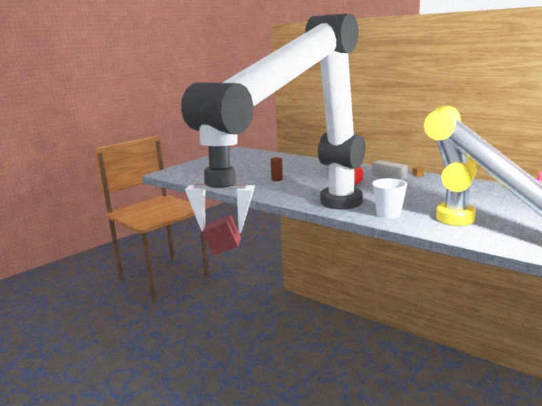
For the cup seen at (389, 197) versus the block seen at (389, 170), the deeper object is the block.
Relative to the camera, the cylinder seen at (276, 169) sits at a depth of 164 cm.
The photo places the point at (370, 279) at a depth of 235 cm.
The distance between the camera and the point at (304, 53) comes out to 107 cm.
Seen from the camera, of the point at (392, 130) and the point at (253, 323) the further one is the point at (253, 323).
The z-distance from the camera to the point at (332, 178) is 137 cm.
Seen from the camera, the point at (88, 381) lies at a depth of 208 cm.
